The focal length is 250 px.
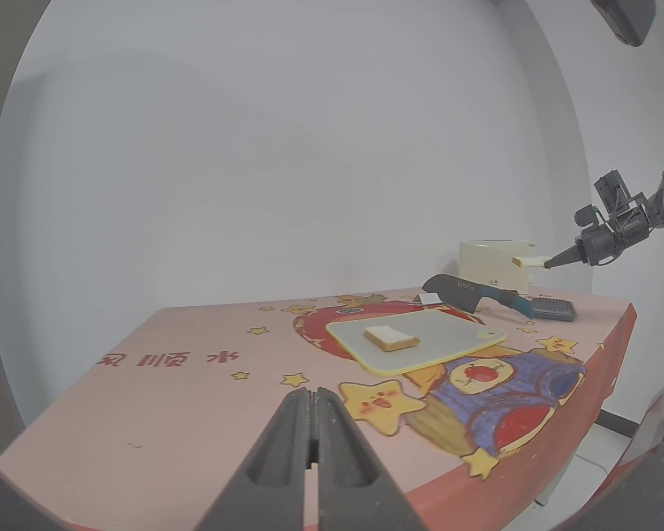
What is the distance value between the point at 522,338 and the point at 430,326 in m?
0.158

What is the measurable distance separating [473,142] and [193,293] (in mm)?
1230

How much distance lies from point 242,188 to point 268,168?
0.092 meters

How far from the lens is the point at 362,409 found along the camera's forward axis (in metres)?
0.203

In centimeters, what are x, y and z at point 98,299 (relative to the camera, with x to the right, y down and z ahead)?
(-63.2, 9.2, 48.3)

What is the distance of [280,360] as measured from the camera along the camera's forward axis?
0.995 ft

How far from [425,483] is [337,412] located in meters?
0.118

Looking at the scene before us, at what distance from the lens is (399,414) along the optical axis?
0.194 m

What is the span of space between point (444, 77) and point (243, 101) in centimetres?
88.0

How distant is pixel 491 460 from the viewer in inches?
4.97

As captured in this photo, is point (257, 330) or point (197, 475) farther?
point (257, 330)

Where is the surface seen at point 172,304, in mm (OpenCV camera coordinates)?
(-426, 105, 567)

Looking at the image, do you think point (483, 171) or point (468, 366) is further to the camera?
point (483, 171)

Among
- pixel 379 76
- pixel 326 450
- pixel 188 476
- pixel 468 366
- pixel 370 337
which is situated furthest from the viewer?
pixel 379 76

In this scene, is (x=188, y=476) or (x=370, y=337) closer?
(x=188, y=476)

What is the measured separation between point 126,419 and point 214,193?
22.74 inches

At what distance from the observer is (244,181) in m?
0.625

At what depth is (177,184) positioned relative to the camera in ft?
1.835

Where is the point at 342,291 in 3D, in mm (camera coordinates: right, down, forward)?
(34, 81, 747)

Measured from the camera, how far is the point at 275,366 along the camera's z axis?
28.7 cm

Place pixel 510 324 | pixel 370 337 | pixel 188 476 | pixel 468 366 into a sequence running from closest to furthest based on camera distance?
pixel 188 476
pixel 468 366
pixel 370 337
pixel 510 324

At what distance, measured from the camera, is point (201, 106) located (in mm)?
563

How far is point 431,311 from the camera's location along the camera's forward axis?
52.3 centimetres
